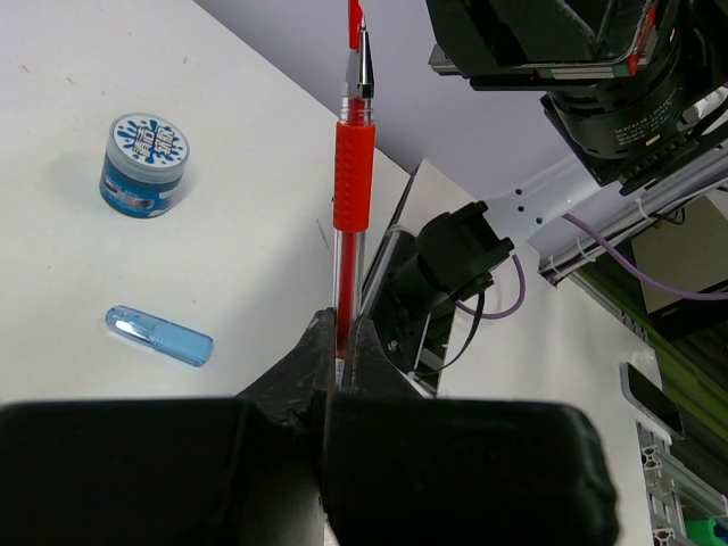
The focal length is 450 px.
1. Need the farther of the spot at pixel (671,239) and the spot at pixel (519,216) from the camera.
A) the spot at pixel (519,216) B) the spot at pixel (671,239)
B) the spot at pixel (671,239)
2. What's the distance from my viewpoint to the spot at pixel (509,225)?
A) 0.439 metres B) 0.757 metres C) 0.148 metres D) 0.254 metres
A) 0.439 metres
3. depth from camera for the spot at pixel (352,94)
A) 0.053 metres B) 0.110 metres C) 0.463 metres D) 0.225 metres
B) 0.110 metres
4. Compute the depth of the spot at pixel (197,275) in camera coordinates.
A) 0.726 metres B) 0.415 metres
B) 0.415 metres
